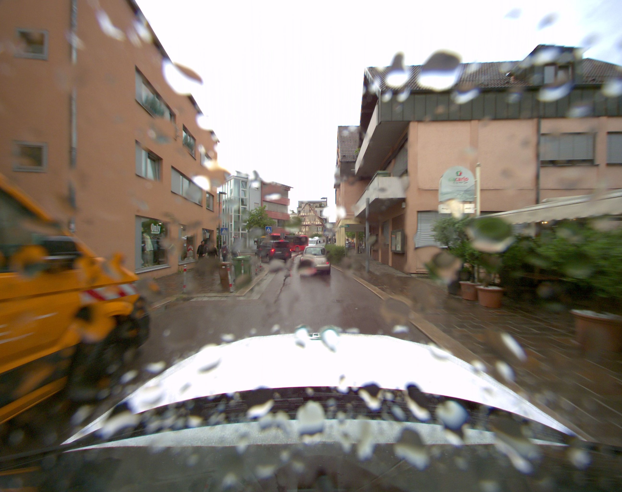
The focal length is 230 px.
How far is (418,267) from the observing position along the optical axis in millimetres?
10999

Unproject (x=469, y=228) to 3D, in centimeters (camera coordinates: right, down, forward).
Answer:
(419, -44, 635)

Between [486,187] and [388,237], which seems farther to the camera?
[388,237]

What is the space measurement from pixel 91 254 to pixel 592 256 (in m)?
5.95

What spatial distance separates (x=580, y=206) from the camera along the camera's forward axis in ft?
12.4

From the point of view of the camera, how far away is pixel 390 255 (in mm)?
14367

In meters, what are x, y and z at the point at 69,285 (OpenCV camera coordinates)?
(-2.20, 0.36, 2.08)

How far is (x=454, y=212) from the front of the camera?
24.6 ft

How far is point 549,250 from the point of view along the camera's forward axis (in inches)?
146

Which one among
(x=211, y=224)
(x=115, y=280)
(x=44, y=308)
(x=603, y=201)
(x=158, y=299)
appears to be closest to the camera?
(x=44, y=308)

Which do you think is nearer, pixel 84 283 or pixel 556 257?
pixel 84 283

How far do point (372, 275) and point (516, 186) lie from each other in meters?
7.77

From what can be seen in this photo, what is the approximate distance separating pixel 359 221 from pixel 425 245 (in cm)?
955

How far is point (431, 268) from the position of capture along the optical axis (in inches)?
431

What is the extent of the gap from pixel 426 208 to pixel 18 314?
12009mm

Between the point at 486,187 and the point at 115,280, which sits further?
the point at 486,187

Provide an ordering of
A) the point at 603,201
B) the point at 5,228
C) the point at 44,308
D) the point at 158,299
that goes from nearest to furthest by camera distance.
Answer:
the point at 5,228
the point at 44,308
the point at 158,299
the point at 603,201

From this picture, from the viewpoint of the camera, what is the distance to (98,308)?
235 centimetres

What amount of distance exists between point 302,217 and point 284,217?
25.2 m

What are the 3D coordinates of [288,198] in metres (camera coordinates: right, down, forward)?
(-5.41, -9.14, 47.15)

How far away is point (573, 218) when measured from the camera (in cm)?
387

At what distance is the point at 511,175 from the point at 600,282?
33.1 ft

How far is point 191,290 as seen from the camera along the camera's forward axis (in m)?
7.77
